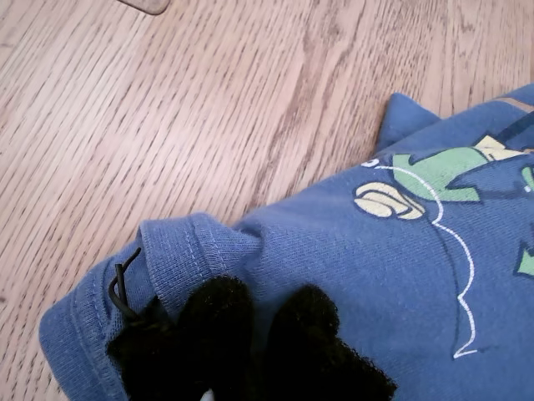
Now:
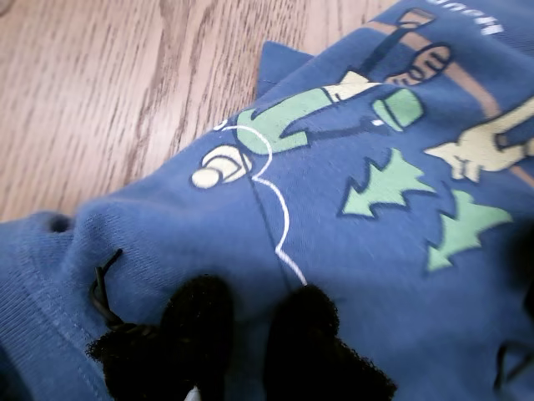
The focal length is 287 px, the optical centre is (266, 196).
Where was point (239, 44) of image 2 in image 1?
[366, 90]
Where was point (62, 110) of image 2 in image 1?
[204, 119]
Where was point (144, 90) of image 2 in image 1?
[280, 116]
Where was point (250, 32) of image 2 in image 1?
[377, 81]
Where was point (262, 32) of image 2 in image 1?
[387, 83]
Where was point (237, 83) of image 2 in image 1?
[361, 124]
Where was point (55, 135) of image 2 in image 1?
[195, 142]
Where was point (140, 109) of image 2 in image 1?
[274, 132]
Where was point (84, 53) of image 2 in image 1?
[232, 71]
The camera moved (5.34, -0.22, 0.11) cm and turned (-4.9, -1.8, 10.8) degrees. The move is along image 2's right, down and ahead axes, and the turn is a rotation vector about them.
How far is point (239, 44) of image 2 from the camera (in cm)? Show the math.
Same point in image 1: (366, 90)
Lens distortion: small
With the camera's turn undone = (366, 90) rotated by (4.9, 1.8, -10.8) degrees = (355, 41)
Shift in x = 355 - 239 = 116 px
Pixels from centre = 355 - 266 = 89 px
Depth = (focal length * move right - pixels from centre * move ahead) / shift = (287 * 5.34 - 89 * 0.11) / 116 = (1532.58 - 9.79) / 116 = 1522.79 / 116 = 13.1 cm
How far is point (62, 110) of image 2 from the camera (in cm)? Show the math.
Same point in image 1: (204, 119)
Lens distortion: small
With the camera's turn undone = (204, 119) rotated by (4.9, 1.8, -10.8) degrees = (196, 105)
Shift in x = 196 - 62 = 134 px
Pixels from centre = 196 - 266 = -70 px
Depth = (focal length * move right - pixels from centre * move ahead) / shift = (287 * 5.34 - (-70) * 0.11) / 134 = (1532.58 - (-7.7)) / 134 = 1540.28 / 134 = 11.5 cm
